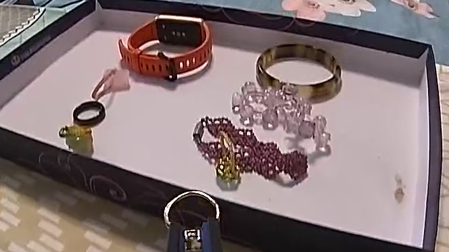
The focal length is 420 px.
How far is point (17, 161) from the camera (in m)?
0.242
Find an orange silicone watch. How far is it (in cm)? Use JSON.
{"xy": [166, 30], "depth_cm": 33.3}
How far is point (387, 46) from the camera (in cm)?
27.9
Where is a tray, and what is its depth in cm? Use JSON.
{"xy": [380, 112], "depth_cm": 25.6}
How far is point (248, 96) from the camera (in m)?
0.272
